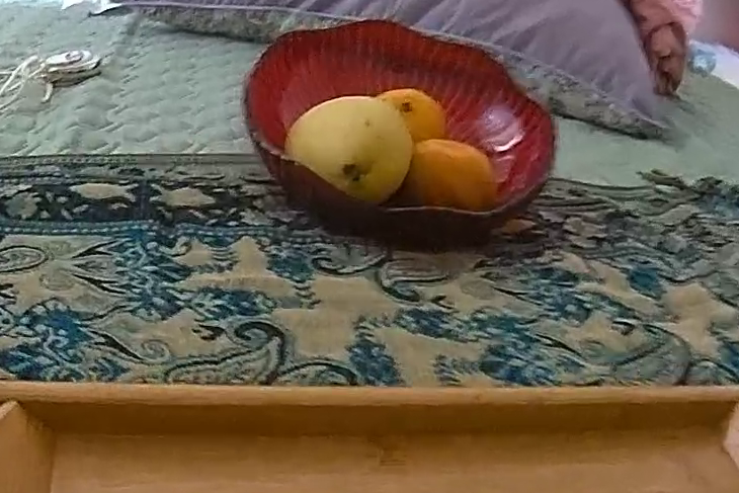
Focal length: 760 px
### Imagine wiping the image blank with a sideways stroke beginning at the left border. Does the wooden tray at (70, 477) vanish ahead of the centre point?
yes

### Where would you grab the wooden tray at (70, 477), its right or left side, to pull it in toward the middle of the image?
right

